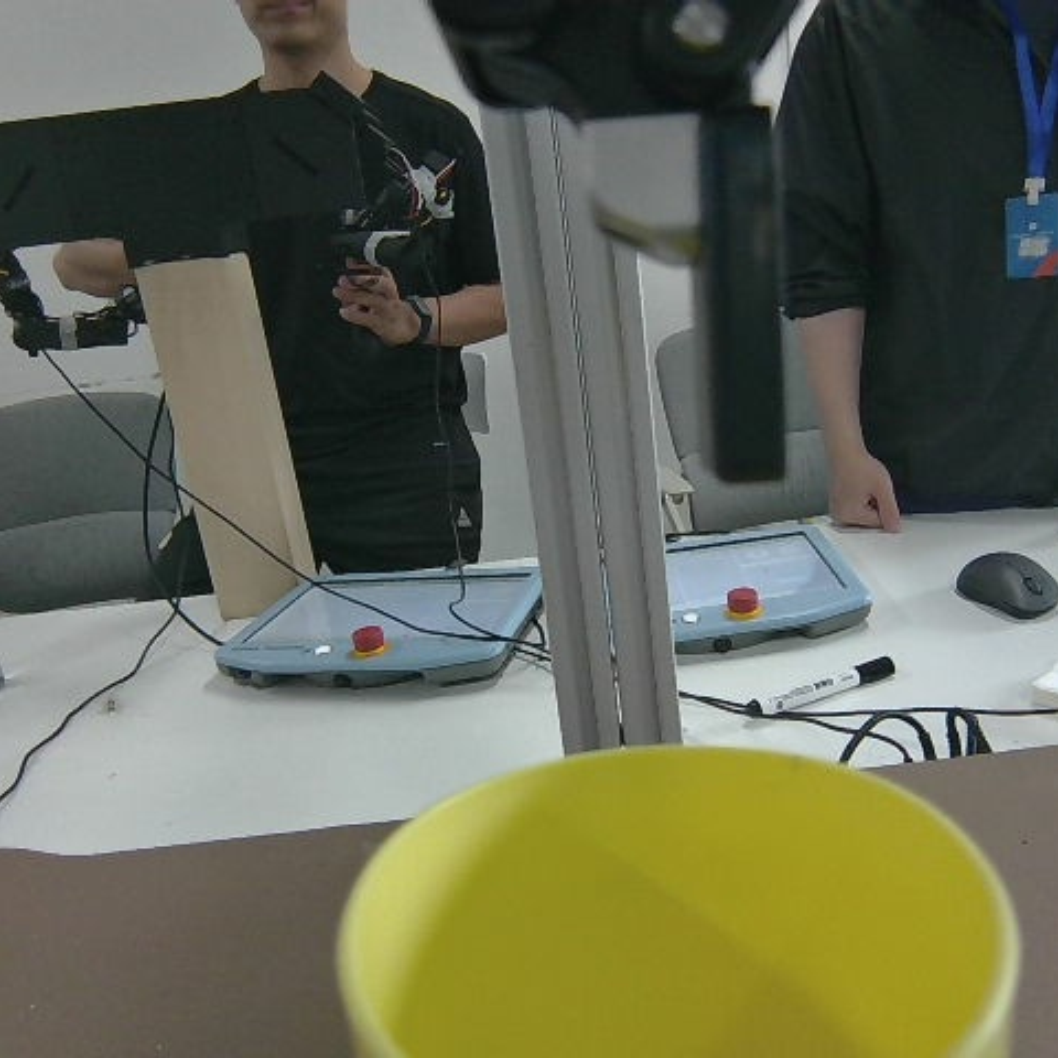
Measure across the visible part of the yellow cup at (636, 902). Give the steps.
Actual size ≈ 7.3 cm
Edge pixels: (349, 902), (1008, 902)
Size in the image = 1008 − 349 = 659 px
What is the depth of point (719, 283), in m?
0.23
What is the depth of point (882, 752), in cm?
69.9
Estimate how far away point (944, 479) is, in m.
1.22
